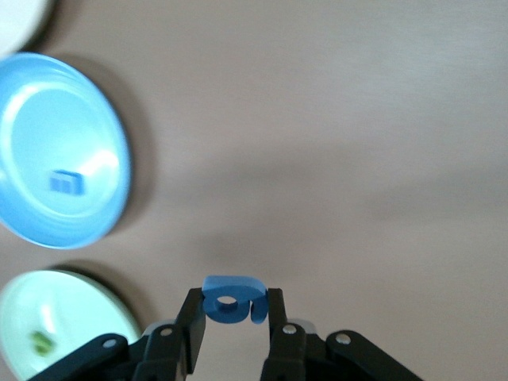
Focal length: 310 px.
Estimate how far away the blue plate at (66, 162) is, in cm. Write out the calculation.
Real span ≈ 18.6 cm
Opposite edges: (65, 63), (65, 248)
Span in pixels = 248 − 63 = 185 px
Distance from the camera = focal length × real span ÷ span in pixels = 310 × 18.6 ÷ 185 = 31.2 cm
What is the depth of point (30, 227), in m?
0.34
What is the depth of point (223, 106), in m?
0.28
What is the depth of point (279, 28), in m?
0.26
